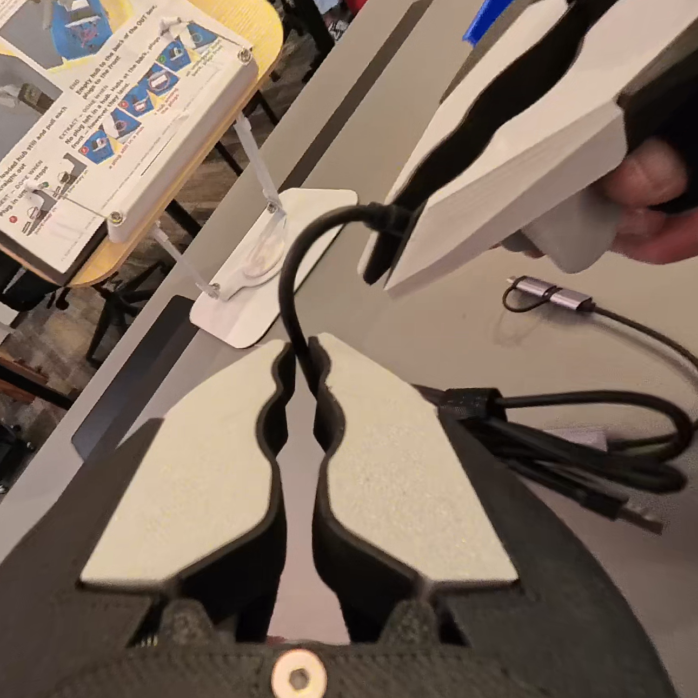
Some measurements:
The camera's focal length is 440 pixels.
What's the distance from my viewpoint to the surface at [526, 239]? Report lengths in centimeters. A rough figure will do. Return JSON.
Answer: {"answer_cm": 17}
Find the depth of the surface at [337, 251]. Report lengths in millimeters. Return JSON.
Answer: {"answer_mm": 484}
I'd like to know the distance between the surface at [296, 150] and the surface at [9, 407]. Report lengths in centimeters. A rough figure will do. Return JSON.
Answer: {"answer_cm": 286}
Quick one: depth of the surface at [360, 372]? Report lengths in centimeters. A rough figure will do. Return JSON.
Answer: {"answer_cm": 11}
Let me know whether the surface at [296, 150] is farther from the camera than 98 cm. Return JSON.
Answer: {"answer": false}
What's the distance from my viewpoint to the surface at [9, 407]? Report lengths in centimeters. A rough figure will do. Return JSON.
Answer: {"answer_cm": 252}
